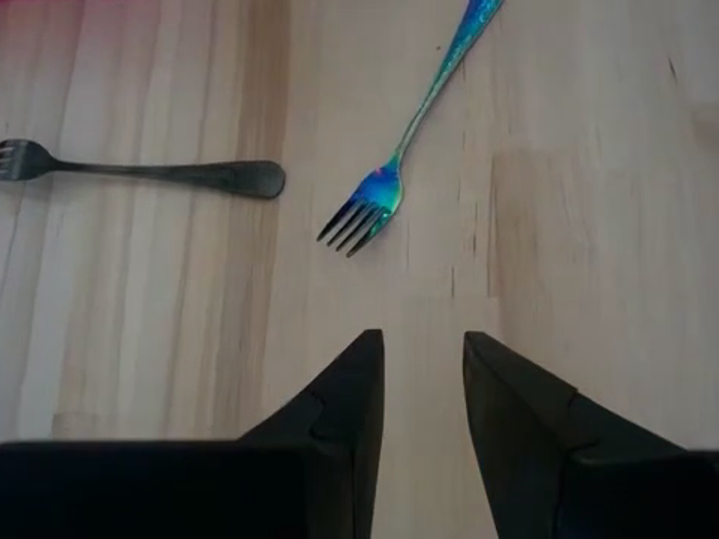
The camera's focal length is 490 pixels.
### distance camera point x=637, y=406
Roughly 7.9 in from the viewpoint.

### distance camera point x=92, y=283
Roughly 10.9 in from the viewpoint.

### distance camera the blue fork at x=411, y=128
Roughly 9.9 in from the viewpoint.

